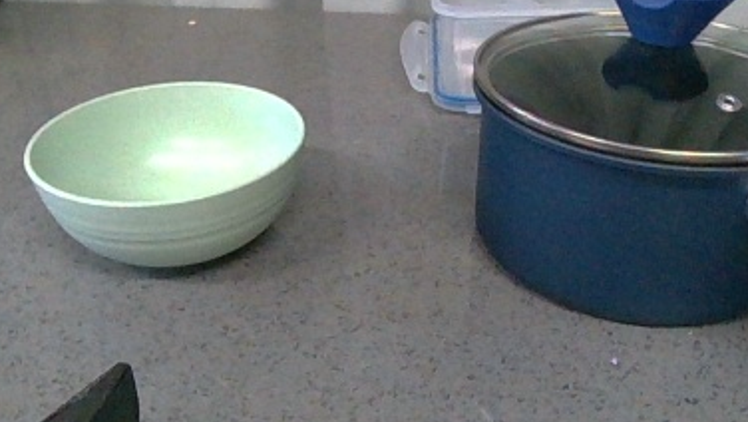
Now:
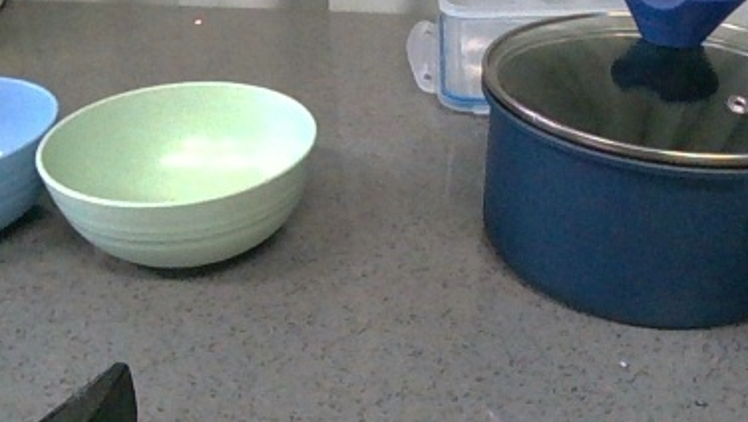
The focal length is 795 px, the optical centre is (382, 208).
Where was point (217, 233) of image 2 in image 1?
[210, 233]
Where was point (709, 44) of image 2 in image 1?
[699, 43]
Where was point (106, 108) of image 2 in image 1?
[96, 108]
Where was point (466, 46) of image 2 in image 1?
[459, 46]
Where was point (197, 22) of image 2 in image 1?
[191, 23]
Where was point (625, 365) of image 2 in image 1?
[616, 362]
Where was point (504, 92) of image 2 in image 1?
[495, 91]
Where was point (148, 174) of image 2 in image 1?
[137, 173]
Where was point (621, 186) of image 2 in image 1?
[611, 184]
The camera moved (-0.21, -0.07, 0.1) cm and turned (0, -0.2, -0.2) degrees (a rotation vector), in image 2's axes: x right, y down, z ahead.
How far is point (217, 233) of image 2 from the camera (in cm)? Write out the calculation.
Same point in image 1: (210, 233)
Lens distortion: small
Without the rotation = (210, 233) rotated by (0, 0.2, 0.2) degrees = (213, 232)
Shift in x = 213 - 217 = -4 px, too small to triangulate
Estimated depth ~ 35.6 cm
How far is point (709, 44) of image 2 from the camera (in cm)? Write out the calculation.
Same point in image 1: (699, 43)
Lens distortion: small
Without the rotation = (699, 43) rotated by (0, 0.2, 0.2) degrees = (703, 44)
Shift in x = 703 - 709 = -6 px, too small to triangulate
Estimated depth ~ 38.7 cm
